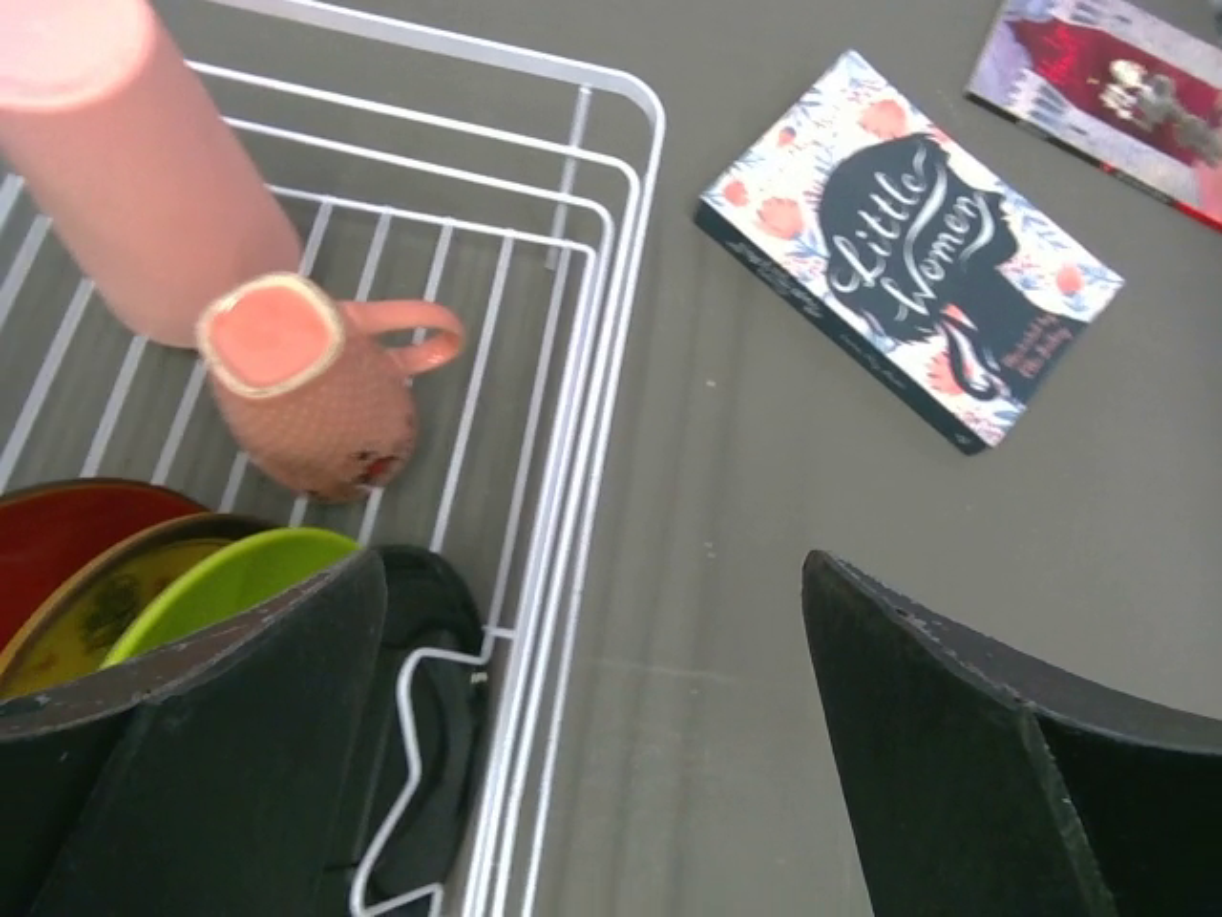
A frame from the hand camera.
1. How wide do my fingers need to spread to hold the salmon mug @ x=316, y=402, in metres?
Something like 0.09 metres.
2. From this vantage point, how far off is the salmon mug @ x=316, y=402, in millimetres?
Close to 251 millimetres.
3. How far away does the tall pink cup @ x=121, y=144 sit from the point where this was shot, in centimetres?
It's roughly 23 centimetres from the lens.
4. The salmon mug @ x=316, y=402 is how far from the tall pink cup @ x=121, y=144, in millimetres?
About 100 millimetres apart.
